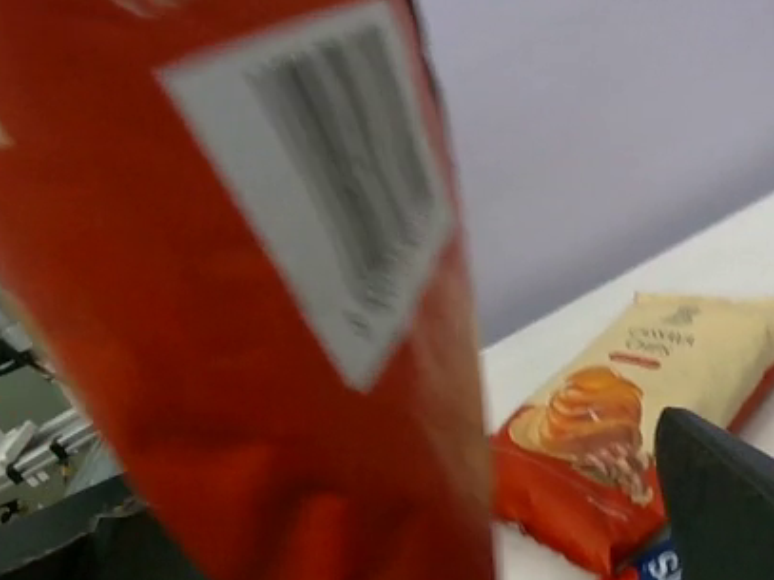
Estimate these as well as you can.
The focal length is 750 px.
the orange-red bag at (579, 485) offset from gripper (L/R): 3 inches to the right
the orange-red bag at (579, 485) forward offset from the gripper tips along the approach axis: 7 inches
